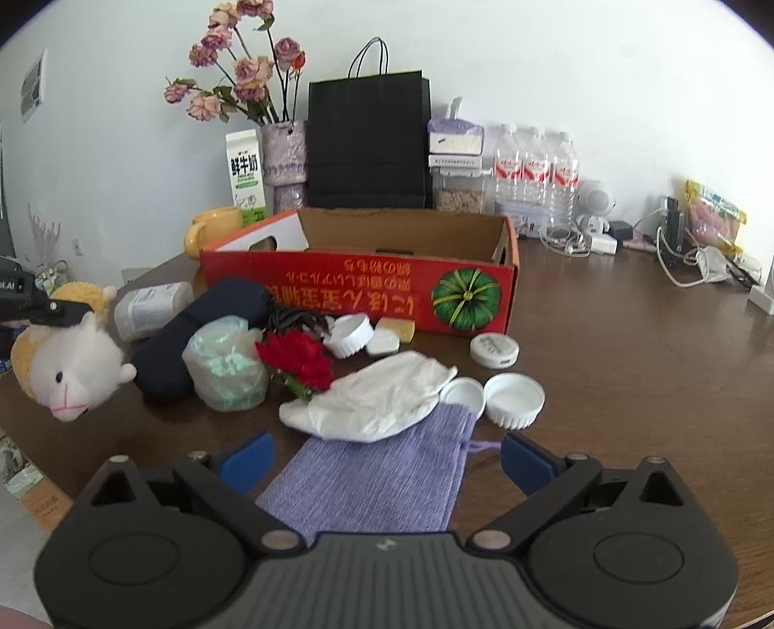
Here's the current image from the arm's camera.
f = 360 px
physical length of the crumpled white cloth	10.9 cm
